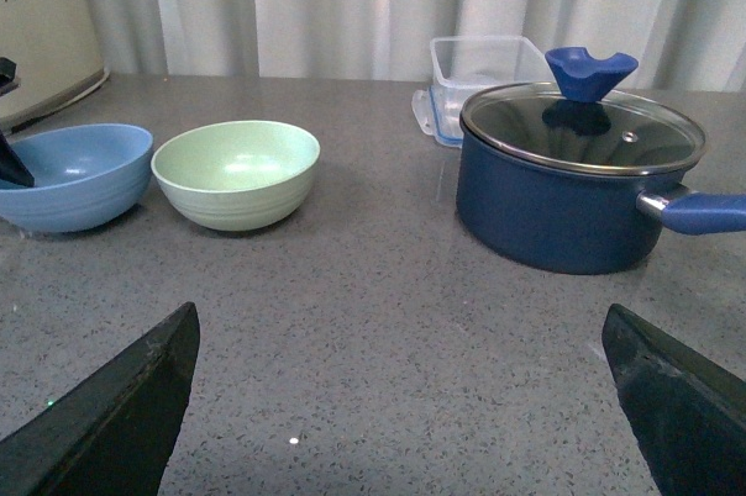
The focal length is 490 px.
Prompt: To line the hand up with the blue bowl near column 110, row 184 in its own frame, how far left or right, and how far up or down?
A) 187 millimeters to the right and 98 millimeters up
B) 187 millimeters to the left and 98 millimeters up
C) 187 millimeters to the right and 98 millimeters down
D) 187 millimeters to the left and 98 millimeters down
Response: D

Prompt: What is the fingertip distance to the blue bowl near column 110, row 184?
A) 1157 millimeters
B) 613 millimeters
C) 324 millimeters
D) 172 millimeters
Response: C

